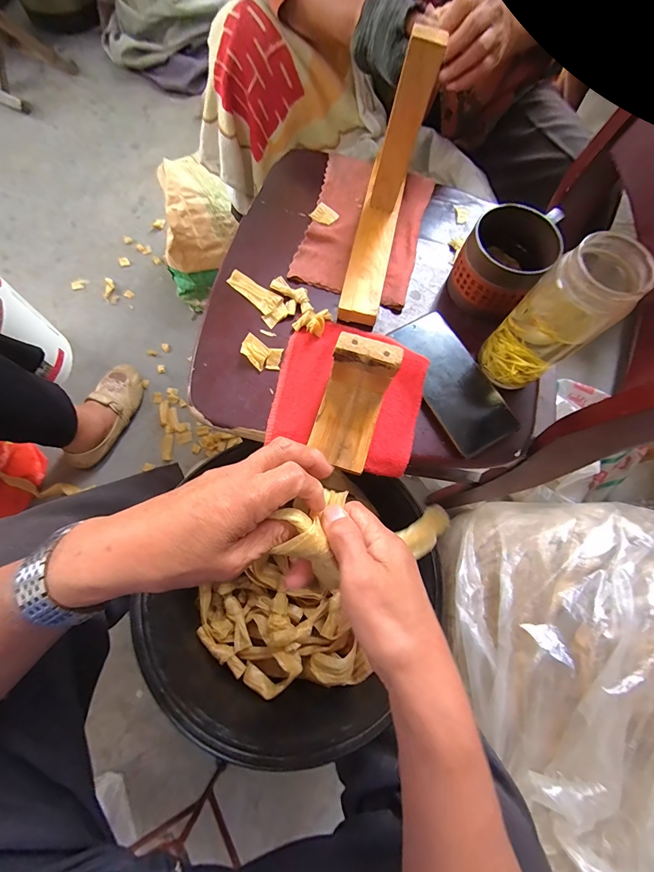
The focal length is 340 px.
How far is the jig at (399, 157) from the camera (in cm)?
34.7
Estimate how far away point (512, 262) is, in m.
0.355
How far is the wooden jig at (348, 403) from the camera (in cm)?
32.1
